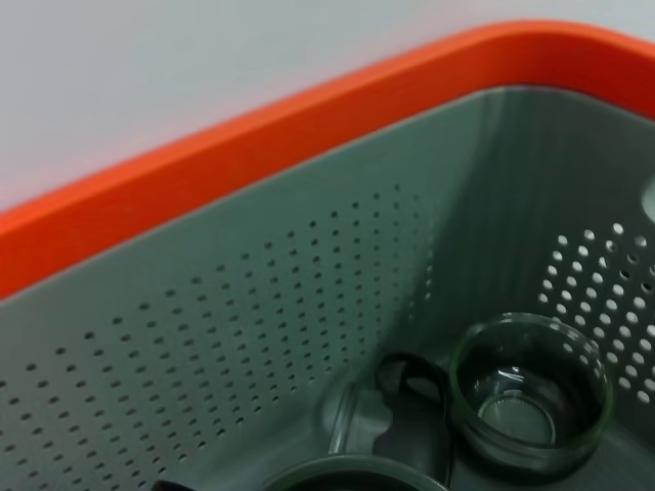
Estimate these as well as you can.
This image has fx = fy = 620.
the point at (300, 165) z distance from camera: 223 mm
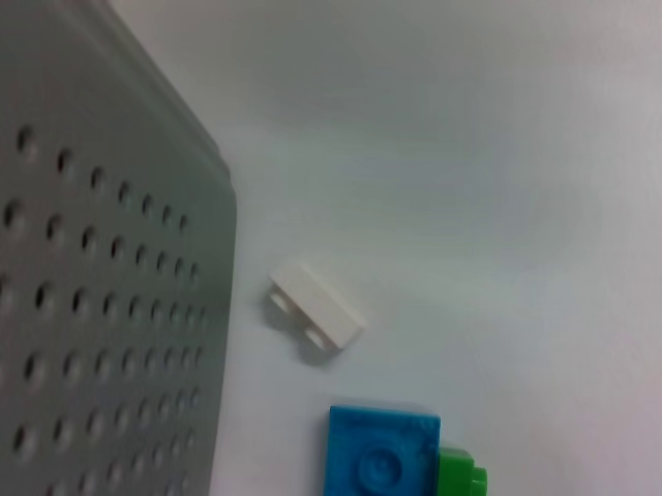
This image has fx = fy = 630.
the white block at (318, 311) z distance from camera: 183 mm
